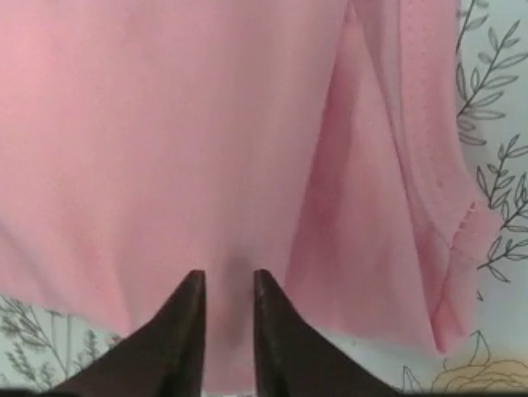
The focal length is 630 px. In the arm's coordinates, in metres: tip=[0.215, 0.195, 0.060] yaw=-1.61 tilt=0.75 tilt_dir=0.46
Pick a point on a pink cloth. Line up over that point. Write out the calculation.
Pink cloth: pixel (149, 40)
Going straight down, the gripper lands at: (276, 247)
Gap right in the image ≈ -0.038 m
Gap up in the image ≈ 0.057 m
Image right, in the arm's axes = (cos(yaw), sin(yaw)) = (cos(-1.61), sin(-1.61)) = (-0.039, -0.999)
Image up, in the arm's axes = (-sin(yaw), cos(yaw)) = (0.999, -0.039)
Move = gap right * image right + gap up * image up = -0.038 * (-0.039, -0.999) + 0.057 * (0.999, -0.039) = (0.058, 0.036) m
Target = tip + move = (0.215, 0.195) + (0.058, 0.036) = (0.273, 0.231) m
Distance to move = sqrt(0.058^2 + 0.036^2) = 0.068 m
Lined up before moving (within 0.02 m)? 0.068 >= 0.02, so no
